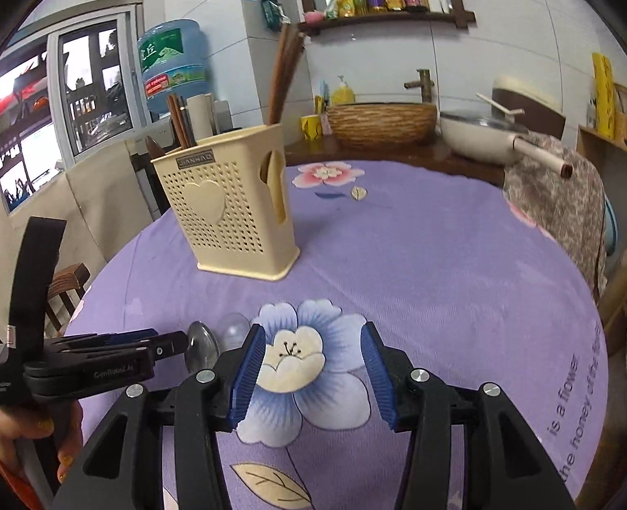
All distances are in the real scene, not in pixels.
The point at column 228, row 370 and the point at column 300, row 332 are 0.132 meters apart.
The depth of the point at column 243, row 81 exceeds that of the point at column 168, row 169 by 0.527 meters.
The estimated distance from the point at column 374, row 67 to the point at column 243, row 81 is 0.560 meters.
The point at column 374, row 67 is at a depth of 0.848 meters.
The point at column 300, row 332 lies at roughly 0.209 meters from the camera.
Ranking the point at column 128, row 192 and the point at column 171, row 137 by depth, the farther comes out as the point at column 128, row 192.
